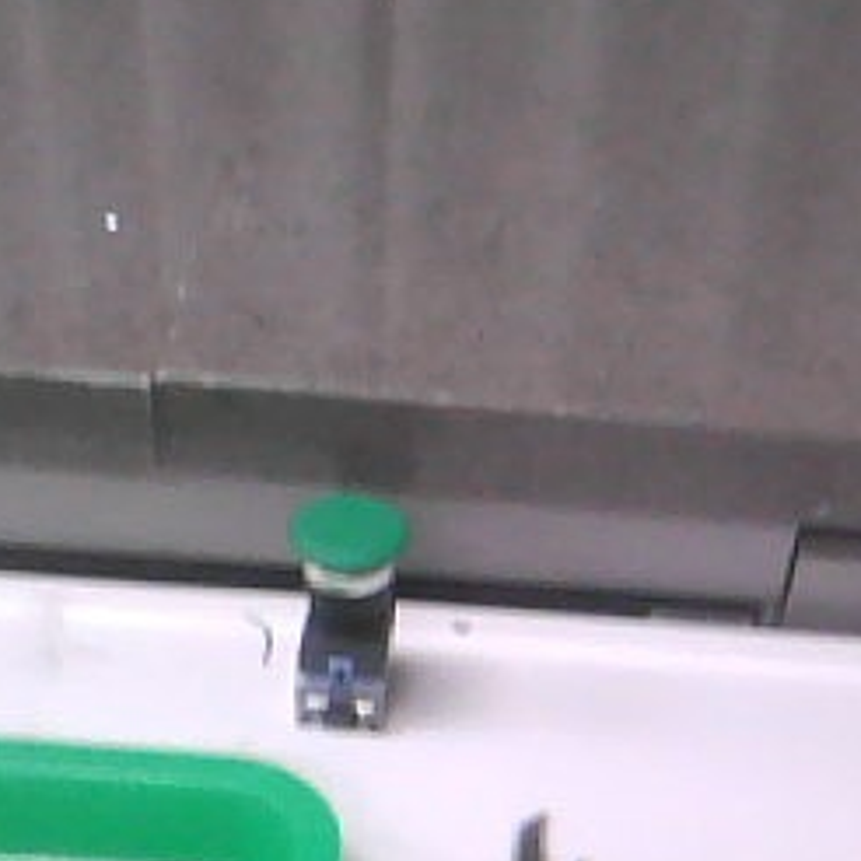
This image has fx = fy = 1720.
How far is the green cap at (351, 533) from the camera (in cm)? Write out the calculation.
True size ≈ 3.6 cm
Edges: (292, 533), (407, 533)
Size in the image = 407 - 292 = 115 px
Depth = focal length * true size / size in the image = 1720 * 3.6 / 115 = 53.8 cm
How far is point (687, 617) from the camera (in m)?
0.64
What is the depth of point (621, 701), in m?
0.60
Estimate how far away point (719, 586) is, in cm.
63.2
